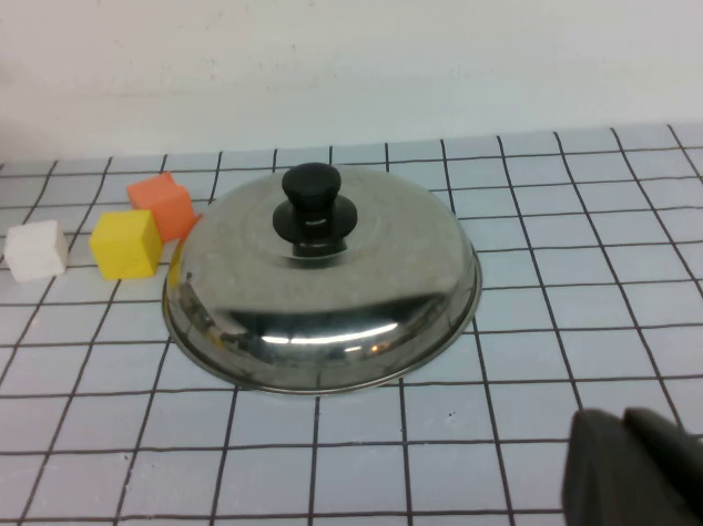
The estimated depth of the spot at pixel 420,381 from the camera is 16.9 inches.
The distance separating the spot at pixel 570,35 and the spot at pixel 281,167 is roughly 10.9 inches.
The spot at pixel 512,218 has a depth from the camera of 21.8 inches.
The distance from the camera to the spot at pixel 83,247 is 20.9 inches.
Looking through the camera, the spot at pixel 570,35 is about 23.0 inches away.
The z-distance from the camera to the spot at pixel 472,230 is 21.3 inches.
